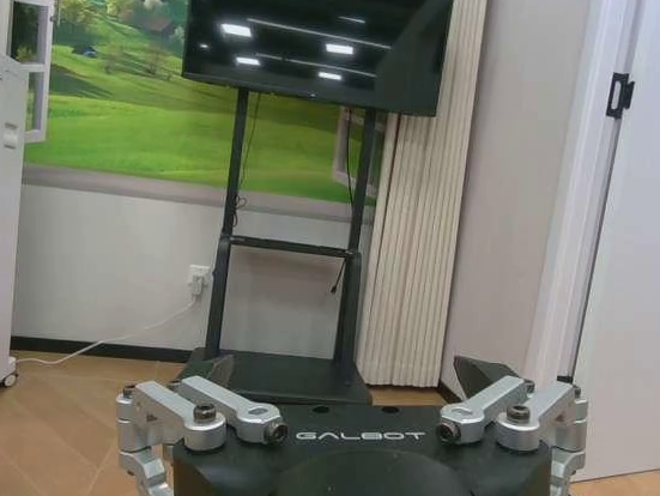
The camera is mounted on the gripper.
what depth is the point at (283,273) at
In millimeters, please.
It's roughly 2051 millimeters from the lens.
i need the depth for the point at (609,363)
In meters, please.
1.465 meters.
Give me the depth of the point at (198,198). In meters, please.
1.951 meters.
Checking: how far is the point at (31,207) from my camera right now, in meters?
Roughly 1.846 meters from the viewpoint.
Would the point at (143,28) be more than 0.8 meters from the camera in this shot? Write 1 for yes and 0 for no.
1
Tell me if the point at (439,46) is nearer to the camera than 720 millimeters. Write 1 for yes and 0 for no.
0
